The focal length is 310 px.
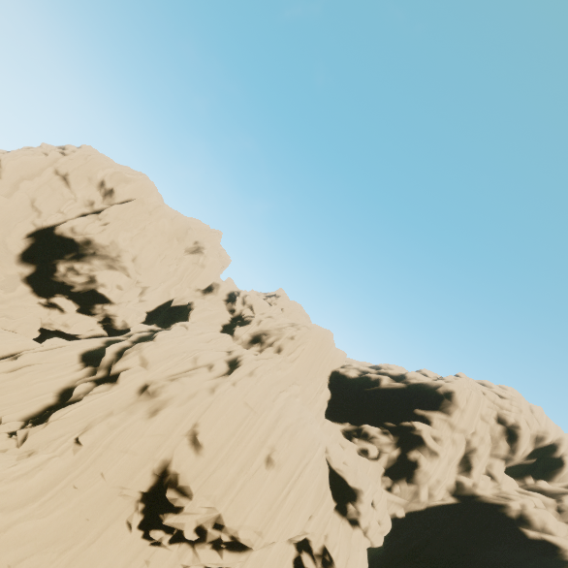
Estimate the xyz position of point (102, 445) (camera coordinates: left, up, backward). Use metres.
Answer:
(11.91, -10.54, -20.43)

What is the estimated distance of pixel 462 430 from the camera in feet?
112

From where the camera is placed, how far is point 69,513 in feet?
60.9

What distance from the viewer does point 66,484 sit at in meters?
18.9

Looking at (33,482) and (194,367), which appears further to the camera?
(194,367)

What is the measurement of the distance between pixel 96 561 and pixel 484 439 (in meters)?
36.3

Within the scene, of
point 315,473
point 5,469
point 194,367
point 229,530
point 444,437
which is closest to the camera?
point 5,469

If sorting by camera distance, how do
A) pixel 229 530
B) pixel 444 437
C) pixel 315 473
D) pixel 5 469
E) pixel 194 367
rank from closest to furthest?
pixel 5 469, pixel 229 530, pixel 315 473, pixel 194 367, pixel 444 437

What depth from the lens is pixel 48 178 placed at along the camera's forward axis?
1242 inches

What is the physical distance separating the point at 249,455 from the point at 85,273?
28.5m

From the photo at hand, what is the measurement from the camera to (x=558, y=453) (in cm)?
3508

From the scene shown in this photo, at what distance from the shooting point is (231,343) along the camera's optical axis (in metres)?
36.8

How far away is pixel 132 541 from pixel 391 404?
27.8 m

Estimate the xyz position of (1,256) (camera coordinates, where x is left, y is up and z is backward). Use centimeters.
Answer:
(2967, 290, -3206)

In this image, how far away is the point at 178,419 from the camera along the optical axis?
75.1ft

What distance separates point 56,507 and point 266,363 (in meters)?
17.6

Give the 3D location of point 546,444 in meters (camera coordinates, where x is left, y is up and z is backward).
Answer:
(-28.91, -17.69, -35.17)

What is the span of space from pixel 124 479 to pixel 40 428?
20.6ft

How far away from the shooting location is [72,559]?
17.9 meters

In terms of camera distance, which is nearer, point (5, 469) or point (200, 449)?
point (5, 469)

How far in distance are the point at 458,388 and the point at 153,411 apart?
3211 cm

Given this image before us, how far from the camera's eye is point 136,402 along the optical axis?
2390 centimetres

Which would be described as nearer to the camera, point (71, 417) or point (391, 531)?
point (71, 417)
